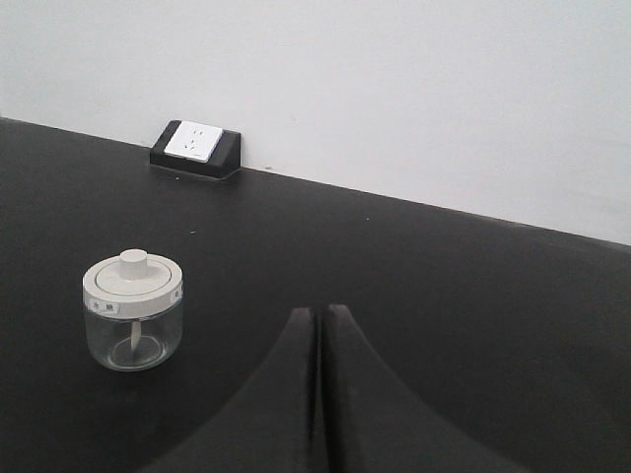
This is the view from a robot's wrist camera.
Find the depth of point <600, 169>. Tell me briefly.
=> Roughly 31.8 inches.
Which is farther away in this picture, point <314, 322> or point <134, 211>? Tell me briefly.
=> Point <134, 211> is the farther one.
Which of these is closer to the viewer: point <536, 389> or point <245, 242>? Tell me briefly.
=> Point <536, 389>, I think.
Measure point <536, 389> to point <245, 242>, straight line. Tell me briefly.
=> The distance is about 15.6 inches.
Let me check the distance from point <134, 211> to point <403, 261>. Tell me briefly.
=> Close to 15.9 inches.
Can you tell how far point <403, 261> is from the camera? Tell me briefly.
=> 27.0 inches, roughly.
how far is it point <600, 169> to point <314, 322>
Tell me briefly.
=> Close to 33.5 inches.
